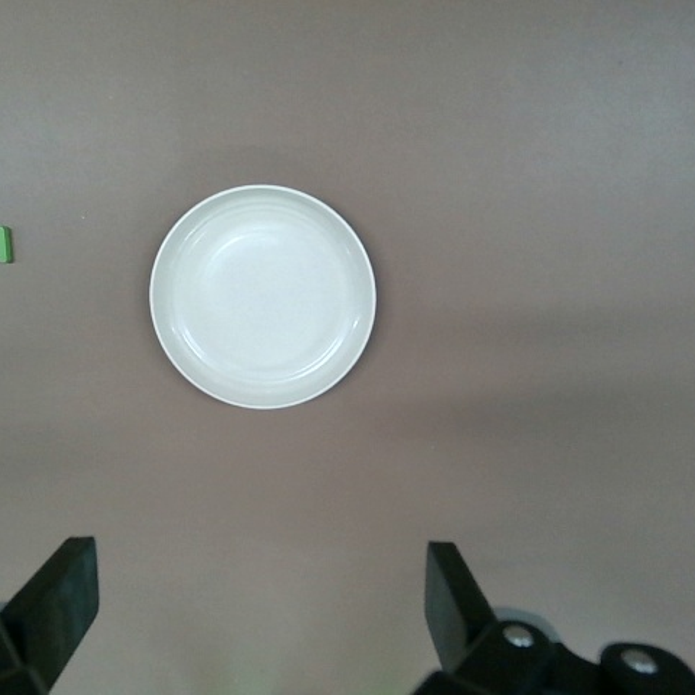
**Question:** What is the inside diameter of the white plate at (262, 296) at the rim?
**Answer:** approx. 18.9 centimeters

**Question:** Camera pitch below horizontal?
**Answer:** approx. 76°

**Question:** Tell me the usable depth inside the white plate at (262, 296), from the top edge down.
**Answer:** approx. 1.8 centimeters

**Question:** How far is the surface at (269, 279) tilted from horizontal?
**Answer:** approx. 1°

